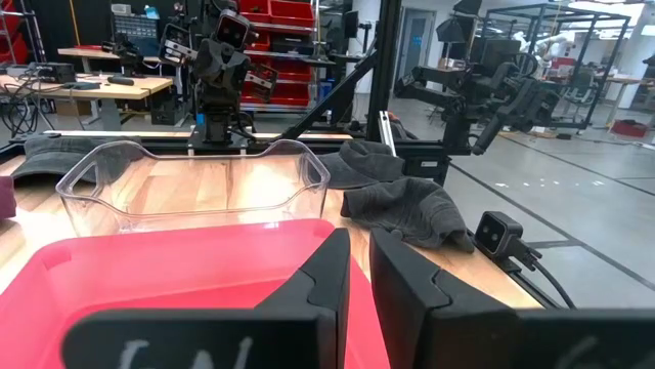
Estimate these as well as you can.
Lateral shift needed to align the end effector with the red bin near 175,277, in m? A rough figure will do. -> Estimate: 0.16 metres to the left.
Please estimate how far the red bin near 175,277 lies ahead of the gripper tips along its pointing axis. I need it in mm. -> That'd be 165 millimetres.
